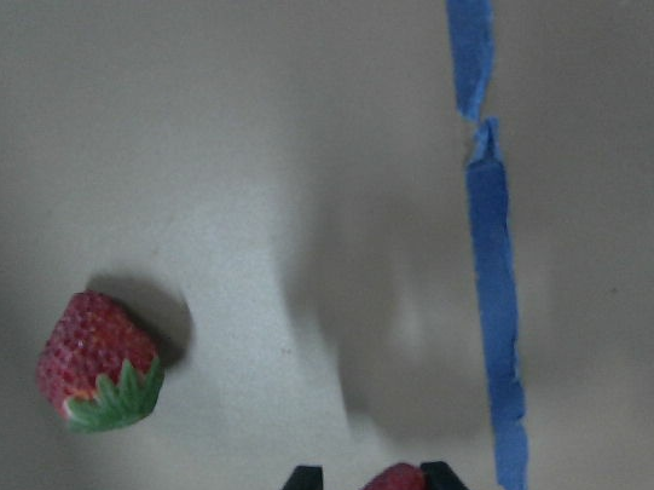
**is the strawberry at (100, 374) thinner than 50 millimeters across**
yes

